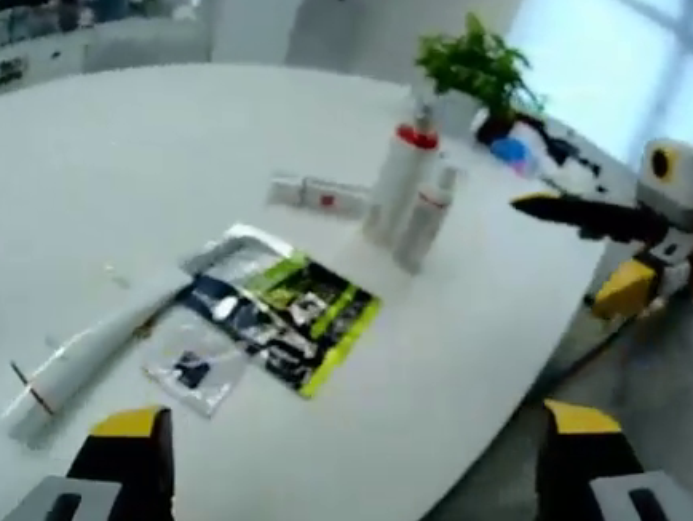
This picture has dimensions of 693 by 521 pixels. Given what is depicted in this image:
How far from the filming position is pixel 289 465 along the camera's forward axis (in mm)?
175

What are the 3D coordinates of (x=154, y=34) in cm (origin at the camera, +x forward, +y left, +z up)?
(82.4, 65.3, 77.4)

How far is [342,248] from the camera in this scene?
35.0 centimetres

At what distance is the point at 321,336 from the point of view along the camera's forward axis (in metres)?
0.255

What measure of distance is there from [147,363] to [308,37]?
350.7 cm

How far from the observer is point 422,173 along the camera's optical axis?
1.046 ft

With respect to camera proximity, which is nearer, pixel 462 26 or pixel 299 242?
pixel 299 242

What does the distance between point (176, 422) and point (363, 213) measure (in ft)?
0.981

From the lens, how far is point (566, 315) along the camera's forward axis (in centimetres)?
37.5

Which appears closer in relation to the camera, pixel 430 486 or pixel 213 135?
pixel 430 486

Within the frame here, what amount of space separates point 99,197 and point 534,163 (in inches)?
39.10

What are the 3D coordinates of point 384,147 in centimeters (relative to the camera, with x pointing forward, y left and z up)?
(63.4, -7.3, 21.9)

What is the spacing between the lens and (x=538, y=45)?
1.626 m

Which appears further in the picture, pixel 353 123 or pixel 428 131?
pixel 353 123

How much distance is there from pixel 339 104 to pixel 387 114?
147 mm

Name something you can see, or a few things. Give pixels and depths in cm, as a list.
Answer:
- small sachet (184, 371): 19.9 cm
- small tube (320, 194): 37.9 cm
- potted plant (479, 61): 83.7 cm
- long white tube (88, 363): 16.4 cm
- green-and-black sachet (289, 318): 25.7 cm
- shorter white pump bottle (430, 219): 31.1 cm

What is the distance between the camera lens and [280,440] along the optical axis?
186mm

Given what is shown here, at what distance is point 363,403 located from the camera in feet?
0.729
